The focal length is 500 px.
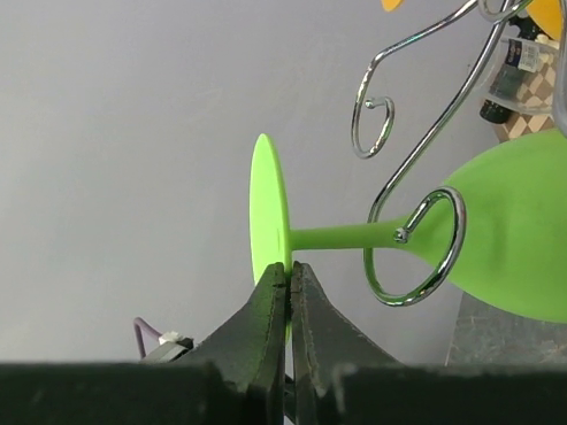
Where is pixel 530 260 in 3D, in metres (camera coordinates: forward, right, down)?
(0.156, 0.079, 0.015)

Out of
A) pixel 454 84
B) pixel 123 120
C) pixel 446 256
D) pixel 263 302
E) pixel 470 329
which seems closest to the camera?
pixel 263 302

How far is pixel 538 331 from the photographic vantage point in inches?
22.62

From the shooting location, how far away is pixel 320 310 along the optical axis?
0.10 m

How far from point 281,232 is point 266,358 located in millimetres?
69

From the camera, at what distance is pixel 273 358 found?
0.260ft

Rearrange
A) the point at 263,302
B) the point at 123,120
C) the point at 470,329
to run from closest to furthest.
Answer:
the point at 263,302, the point at 470,329, the point at 123,120

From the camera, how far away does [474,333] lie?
0.71 m

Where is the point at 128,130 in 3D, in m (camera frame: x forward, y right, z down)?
(0.764, -0.236, -0.125)

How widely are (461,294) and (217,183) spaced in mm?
419

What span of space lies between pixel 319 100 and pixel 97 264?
1.413ft

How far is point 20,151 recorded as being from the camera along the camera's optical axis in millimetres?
741

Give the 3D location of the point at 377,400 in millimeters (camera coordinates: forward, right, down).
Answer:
(32, 6, 12)

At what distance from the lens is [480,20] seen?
2.769 feet

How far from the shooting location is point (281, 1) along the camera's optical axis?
2.629ft

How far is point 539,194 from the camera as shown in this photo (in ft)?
0.52

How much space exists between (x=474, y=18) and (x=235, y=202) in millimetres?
517

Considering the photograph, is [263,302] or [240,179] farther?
[240,179]

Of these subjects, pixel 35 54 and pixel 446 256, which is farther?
pixel 35 54

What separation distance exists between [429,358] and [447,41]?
1.760ft

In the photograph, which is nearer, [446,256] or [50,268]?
[446,256]

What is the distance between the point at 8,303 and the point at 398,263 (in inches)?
23.75

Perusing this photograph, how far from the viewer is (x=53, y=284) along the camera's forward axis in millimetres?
743
